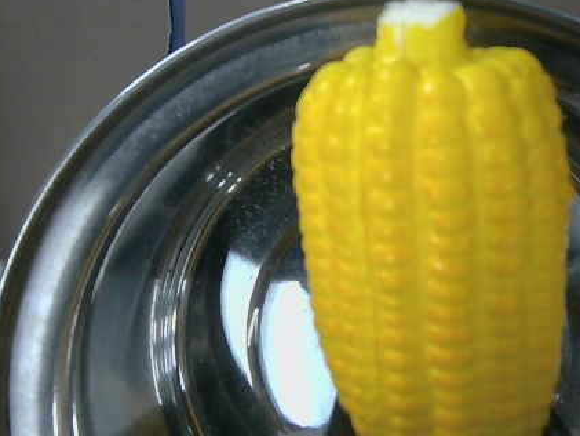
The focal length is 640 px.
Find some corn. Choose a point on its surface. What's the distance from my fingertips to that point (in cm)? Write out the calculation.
Where the fingertips would meet: at (434, 403), depth ~ 16.0 cm
Corn: at (434, 192), depth ~ 11.6 cm
Ahead = object depth - fingertip depth = 11.6 - 16.0 = -4.4 cm
Right of the fingertips ~ -0.3 cm
Down from the fingertips ~ -5.4 cm
Total distance = sqrt(ahead**2 + right**2 + down**2) = sqrt((-4.4)**2 + (-0.3)**2 + (-5.4)**2) = 7.0 cm
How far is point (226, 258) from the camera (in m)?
0.256
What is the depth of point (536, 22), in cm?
18.2
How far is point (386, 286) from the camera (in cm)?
12.1
